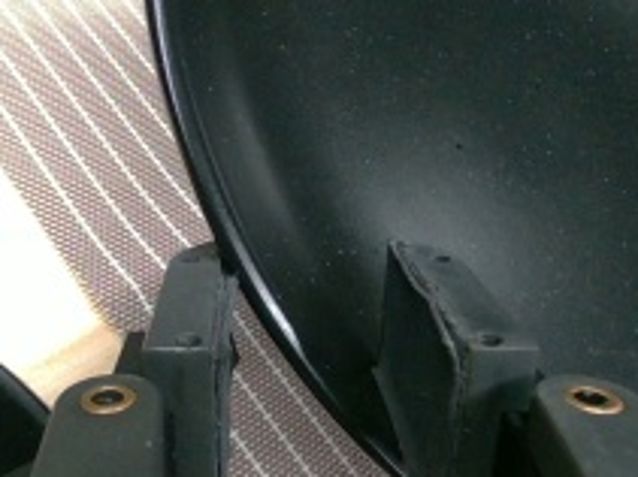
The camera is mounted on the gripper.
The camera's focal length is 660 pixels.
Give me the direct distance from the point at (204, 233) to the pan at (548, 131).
Around 11.4 cm.
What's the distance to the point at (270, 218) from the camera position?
Roughly 11.3 cm from the viewpoint.
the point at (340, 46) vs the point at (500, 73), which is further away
The point at (500, 73) is the farther one.
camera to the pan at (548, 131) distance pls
Estimated at 18.2 cm.
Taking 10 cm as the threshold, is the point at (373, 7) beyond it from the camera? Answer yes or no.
Yes
